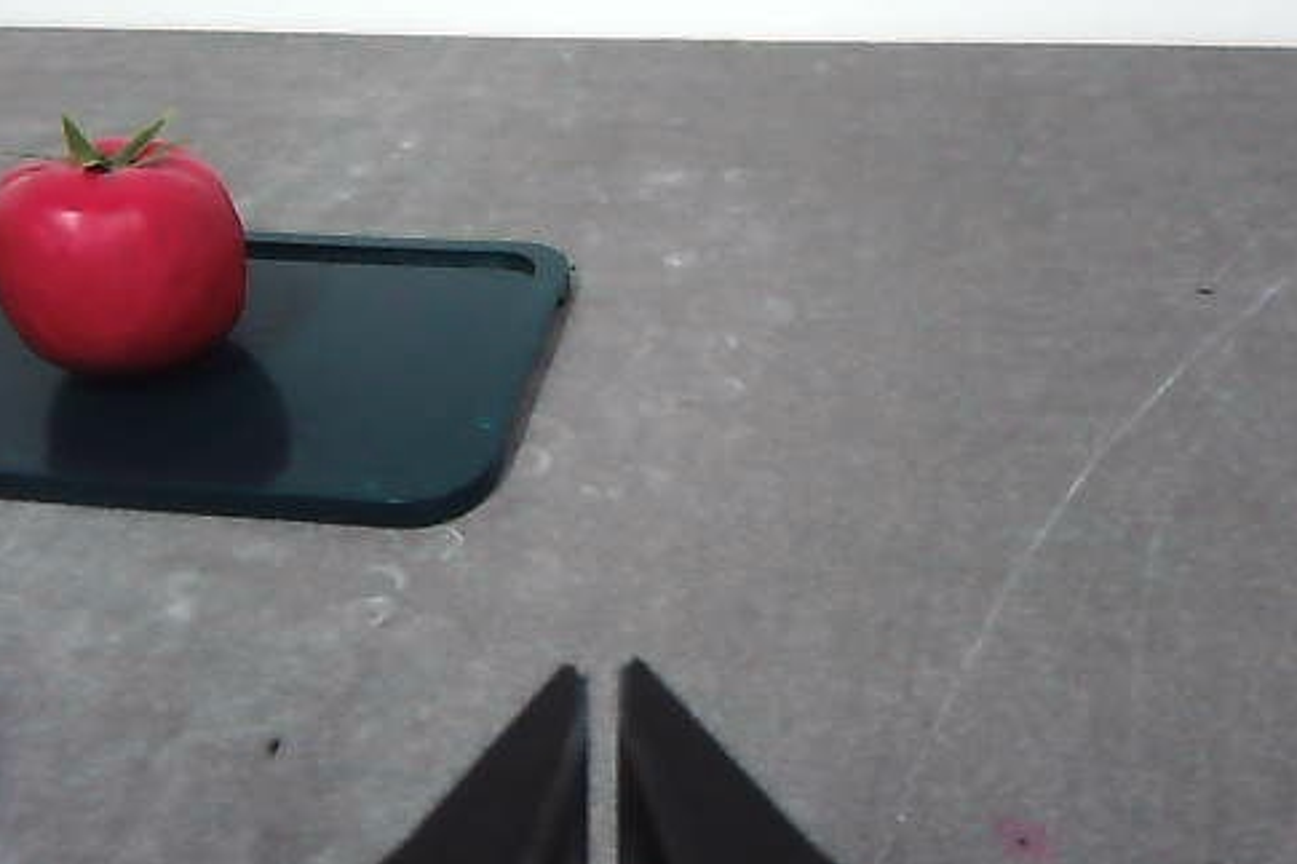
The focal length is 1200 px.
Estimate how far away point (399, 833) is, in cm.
24.9
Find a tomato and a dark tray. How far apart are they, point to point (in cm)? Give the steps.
Tomato: pixel (113, 255), depth ≈ 35.3 cm
Dark tray: pixel (365, 397), depth ≈ 38.0 cm
Gap in the image plane ≈ 7.9 cm
Depth gap = 38.0 - 35.3 = 2.7 cm
Distance = √(gap in the image plane² + depth gap²) = √(7.9² + 2.7²) = 8.3 cm
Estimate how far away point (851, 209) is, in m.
0.50
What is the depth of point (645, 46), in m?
0.69
